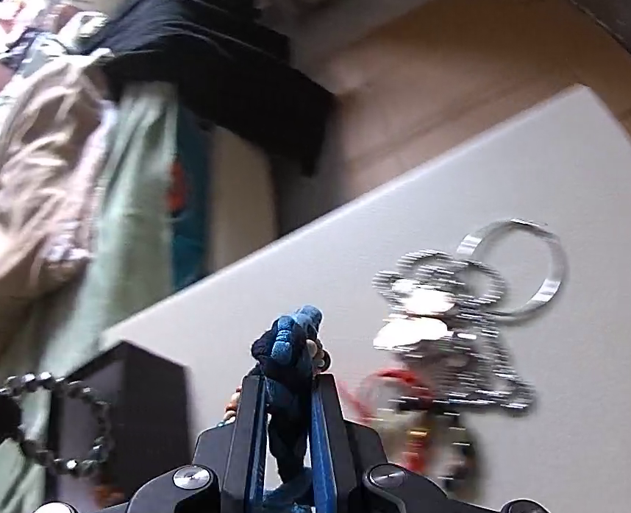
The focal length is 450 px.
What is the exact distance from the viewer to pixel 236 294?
311 mm

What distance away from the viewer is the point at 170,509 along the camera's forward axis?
0.212ft

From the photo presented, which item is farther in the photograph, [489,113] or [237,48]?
[237,48]

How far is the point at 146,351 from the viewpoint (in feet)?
0.906

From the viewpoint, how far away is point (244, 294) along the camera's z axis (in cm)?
30.8

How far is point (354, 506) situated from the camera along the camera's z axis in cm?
7.3

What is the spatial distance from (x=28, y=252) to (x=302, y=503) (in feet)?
1.720

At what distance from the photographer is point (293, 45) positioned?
1403mm

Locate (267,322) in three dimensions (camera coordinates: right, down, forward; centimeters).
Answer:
(-3.0, 4.2, 28.3)

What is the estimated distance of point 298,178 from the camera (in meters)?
1.057

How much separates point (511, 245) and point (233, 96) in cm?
76.9

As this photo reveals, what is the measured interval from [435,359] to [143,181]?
0.490 m

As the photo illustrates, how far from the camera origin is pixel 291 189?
1.053 meters

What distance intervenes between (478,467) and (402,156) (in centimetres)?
79.6

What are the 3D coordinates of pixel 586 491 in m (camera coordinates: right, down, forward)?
(0.110, 0.091, 0.139)

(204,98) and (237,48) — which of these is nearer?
(204,98)

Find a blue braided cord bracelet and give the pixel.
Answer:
(287, 357)

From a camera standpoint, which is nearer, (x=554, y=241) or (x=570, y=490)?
(x=570, y=490)
